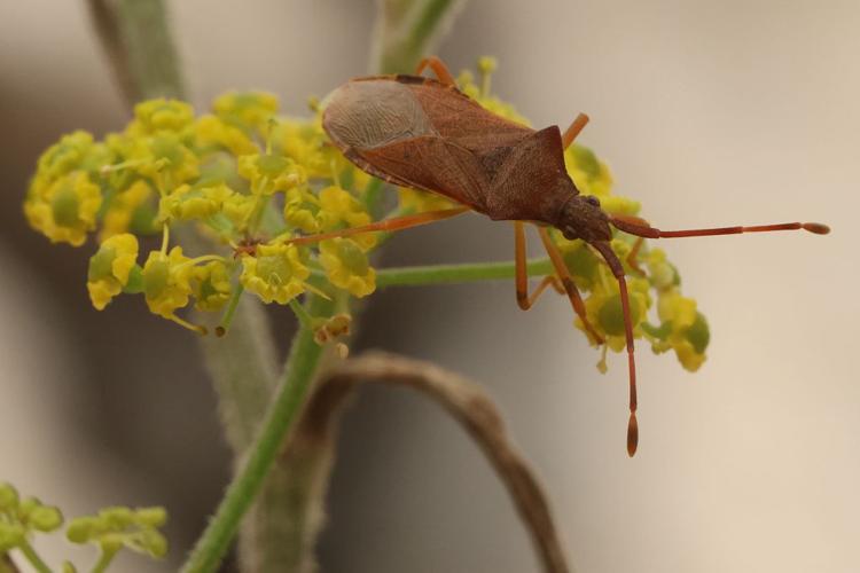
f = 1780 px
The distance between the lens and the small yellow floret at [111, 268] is 7 cm.
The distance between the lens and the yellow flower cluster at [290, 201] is 7 cm.
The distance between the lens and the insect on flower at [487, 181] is 8 cm.
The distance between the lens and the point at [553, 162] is 8 cm.
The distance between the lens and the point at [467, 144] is 8 cm.
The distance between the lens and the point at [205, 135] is 8 cm.
